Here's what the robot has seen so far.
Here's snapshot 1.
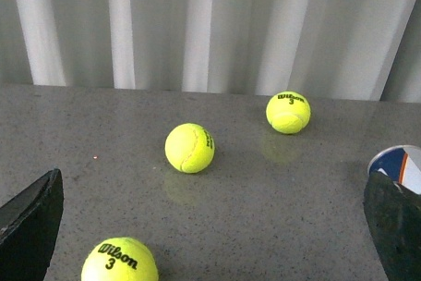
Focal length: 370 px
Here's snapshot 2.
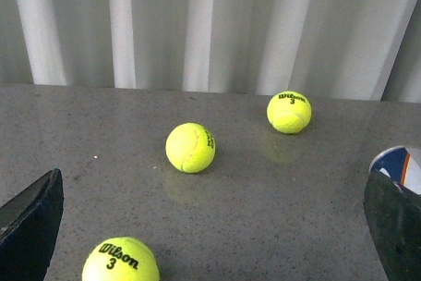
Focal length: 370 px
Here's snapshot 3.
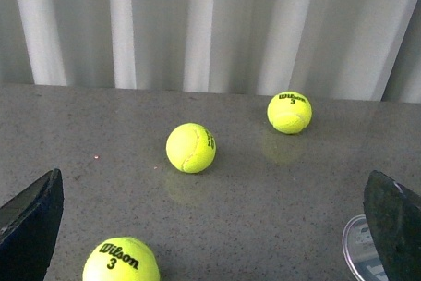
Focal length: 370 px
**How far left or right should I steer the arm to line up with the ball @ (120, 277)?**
Left 5.6 centimeters

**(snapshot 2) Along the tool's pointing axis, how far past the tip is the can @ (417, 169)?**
21.3 centimeters

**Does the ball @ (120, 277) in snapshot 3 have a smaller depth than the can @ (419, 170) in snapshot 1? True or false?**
True

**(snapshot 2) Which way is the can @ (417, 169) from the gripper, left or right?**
Right

